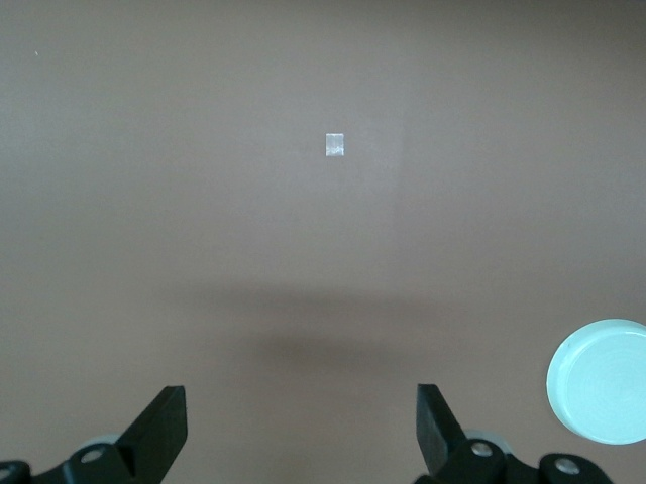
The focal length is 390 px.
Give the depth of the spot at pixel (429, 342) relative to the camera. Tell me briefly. The depth at the spot at pixel (429, 342) is 0.549 metres.
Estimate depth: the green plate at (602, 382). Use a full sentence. The green plate at (602, 382) lies at roughly 0.531 metres from the camera.
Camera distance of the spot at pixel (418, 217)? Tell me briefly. The depth at the spot at pixel (418, 217) is 0.534 metres.
